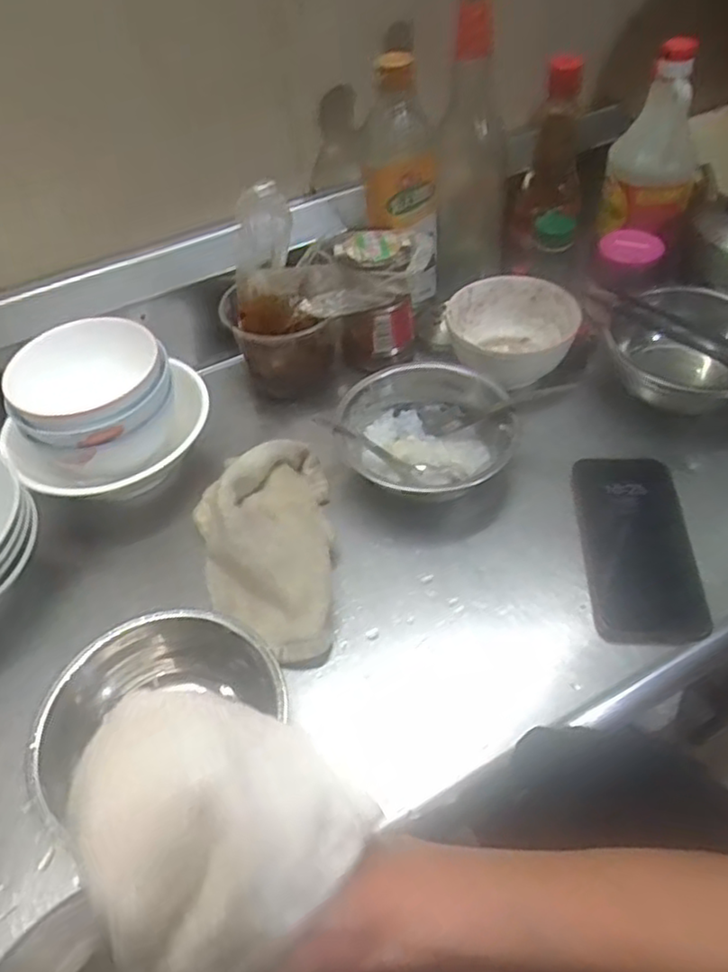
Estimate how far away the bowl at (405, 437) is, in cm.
58.9
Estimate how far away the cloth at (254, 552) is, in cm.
52.6
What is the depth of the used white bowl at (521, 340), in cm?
66.5
